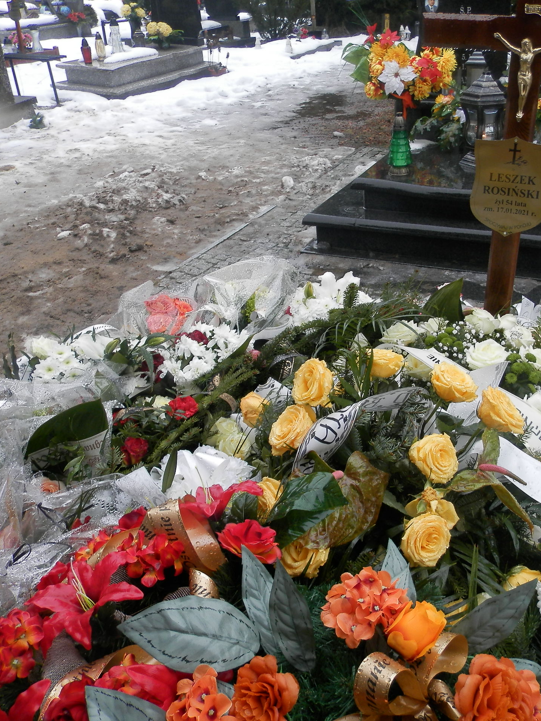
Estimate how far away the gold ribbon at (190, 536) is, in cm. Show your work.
Edges: (152, 508), (224, 563)
Physical span ≈ 13.1 cm
Span in the image = √((224 − 152)² + (563 − 508)²) = 91 px
Focal length ≈ 690 px
Distance from the camera = focal length × physical span ÷ span in the image = 690 × 13.1 ÷ 91 = 99.3 cm
